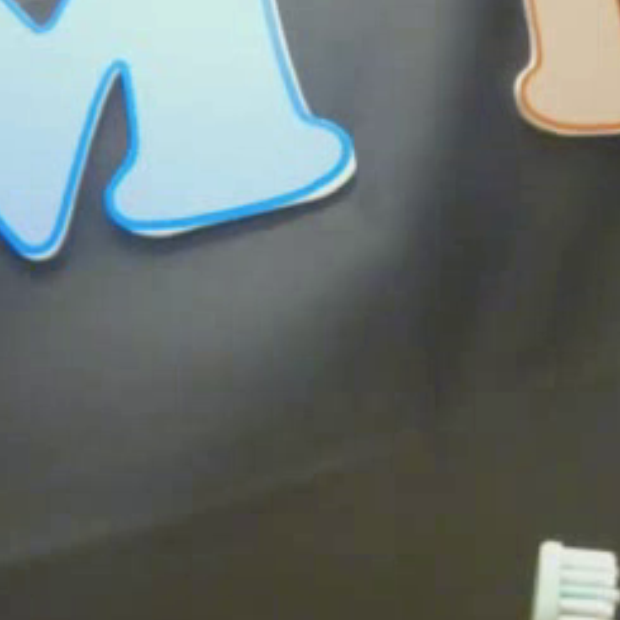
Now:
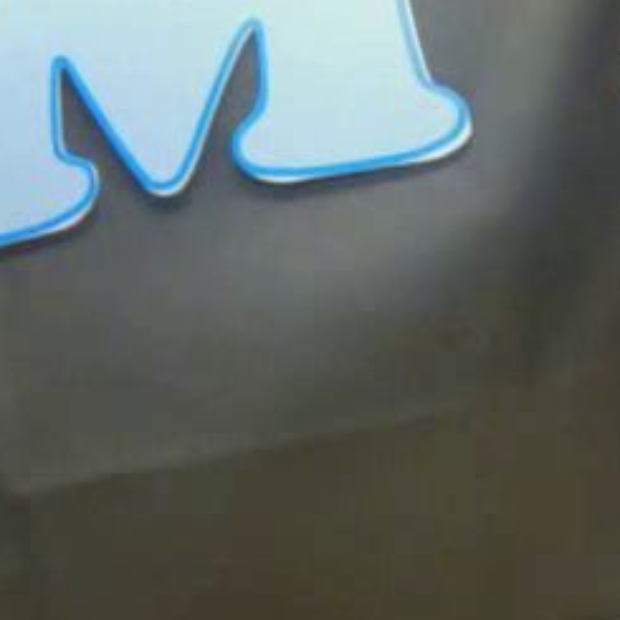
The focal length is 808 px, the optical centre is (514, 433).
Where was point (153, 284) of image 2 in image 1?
[37, 355]
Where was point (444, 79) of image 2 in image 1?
[324, 110]
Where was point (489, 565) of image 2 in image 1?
[419, 608]
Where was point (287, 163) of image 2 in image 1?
[165, 214]
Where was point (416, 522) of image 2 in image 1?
[339, 573]
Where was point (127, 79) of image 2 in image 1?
out of view
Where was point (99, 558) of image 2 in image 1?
out of view
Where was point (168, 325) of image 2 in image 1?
[59, 393]
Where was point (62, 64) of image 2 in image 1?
out of view
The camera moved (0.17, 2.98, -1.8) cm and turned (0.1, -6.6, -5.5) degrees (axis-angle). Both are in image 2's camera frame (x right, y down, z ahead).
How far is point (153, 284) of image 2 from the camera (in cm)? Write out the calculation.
Match in image 1: (37, 355)
Lens distortion: too large to triangulate
Estimated depth ≈ 49.8 cm
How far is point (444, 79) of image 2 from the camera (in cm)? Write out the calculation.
Match in image 1: (324, 110)
Lens distortion: too large to triangulate
Estimated depth ≈ 52.0 cm
